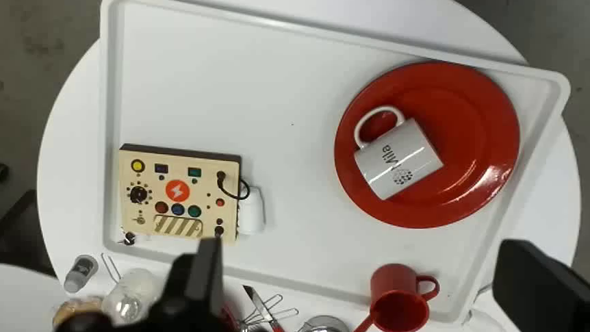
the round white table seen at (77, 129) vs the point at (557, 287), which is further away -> round white table seen at (77, 129)
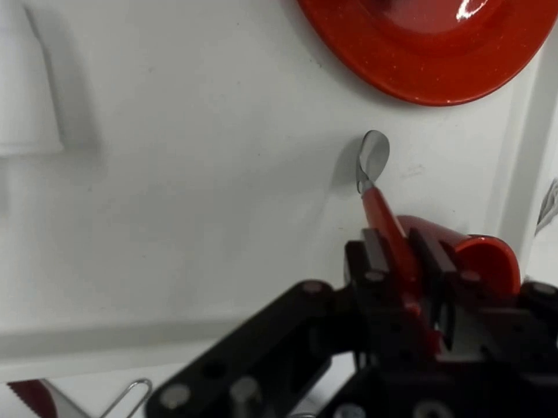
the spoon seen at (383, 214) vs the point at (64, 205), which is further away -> point at (64, 205)
